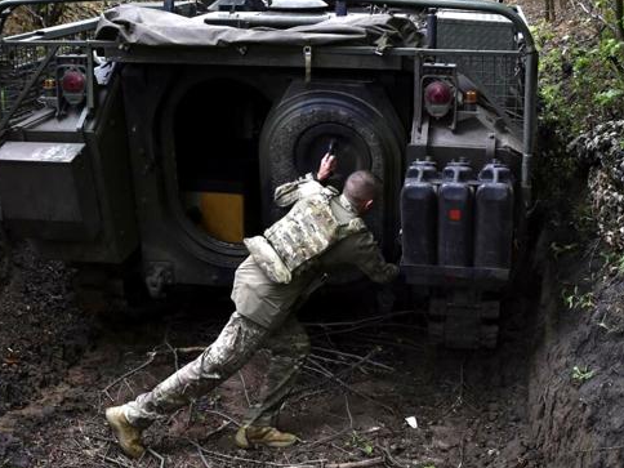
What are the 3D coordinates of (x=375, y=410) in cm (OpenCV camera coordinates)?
(36, 100, 565)

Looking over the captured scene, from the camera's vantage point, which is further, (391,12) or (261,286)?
(391,12)

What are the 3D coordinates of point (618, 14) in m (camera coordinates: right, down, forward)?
(1.91, -1.36, 6.21)

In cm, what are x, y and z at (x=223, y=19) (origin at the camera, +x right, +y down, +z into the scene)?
(-48, -116, 540)

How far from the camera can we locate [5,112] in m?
5.61

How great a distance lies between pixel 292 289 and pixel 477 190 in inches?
43.0

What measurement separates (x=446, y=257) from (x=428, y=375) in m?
1.45

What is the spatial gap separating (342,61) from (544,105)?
125 inches

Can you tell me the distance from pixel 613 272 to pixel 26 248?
4.12 meters

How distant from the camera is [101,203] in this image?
557cm

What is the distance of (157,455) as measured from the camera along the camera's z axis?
512 centimetres

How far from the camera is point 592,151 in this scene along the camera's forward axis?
5.71m

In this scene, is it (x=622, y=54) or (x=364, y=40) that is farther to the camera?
(x=622, y=54)

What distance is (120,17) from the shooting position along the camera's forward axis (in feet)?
18.0

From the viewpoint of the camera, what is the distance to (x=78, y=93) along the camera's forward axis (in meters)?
5.61

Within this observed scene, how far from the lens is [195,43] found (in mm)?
5217

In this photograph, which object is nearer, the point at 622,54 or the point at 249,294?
the point at 249,294

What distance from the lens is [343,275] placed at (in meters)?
5.83

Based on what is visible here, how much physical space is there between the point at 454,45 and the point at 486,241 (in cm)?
182

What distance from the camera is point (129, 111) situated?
18.9 feet

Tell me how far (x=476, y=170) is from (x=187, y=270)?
1.96 metres
